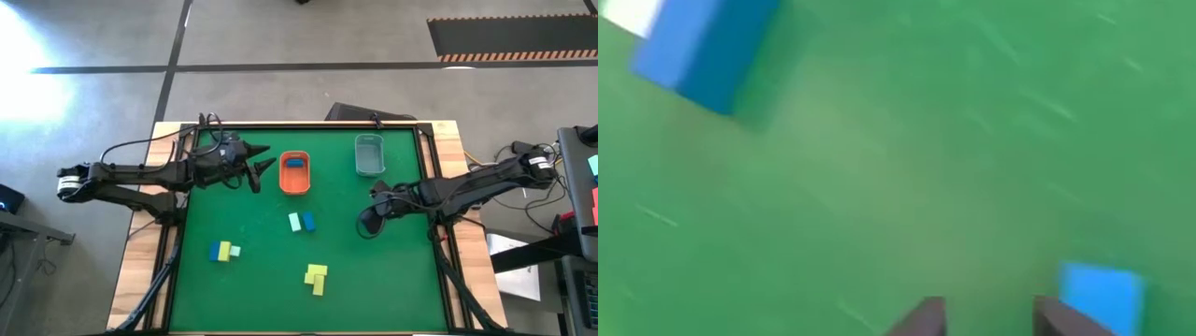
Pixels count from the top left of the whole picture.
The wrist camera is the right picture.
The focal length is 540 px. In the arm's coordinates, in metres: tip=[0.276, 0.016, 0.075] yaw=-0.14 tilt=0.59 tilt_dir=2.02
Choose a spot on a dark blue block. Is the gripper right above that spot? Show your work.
Dark blue block: pixel (1094, 298)
Spot straight below the gripper: (1062, 313)
Gap right in the image ≈ 0.011 m
Gap up in the image ≈ 0.006 m
Image right, in the arm's axes = (cos(yaw), sin(yaw)) = (cos(-0.14), sin(-0.14)) = (0.990, -0.140)
Image up, in the arm's axes = (-sin(yaw), cos(yaw)) = (0.140, 0.990)
Move = gap right × image right + gap up × image up = 0.011 × (0.990, -0.140) + 0.006 × (0.140, 0.990) = (0.012, 0.004) m
Target = tip + move = (0.276, 0.016) + (0.012, 0.004) = (0.288, 0.020) m
Length of the move = √(0.012² + 0.004²) = 0.013 m
Lined up (within 0.02 m)? 0.013 < 0.02, so yes
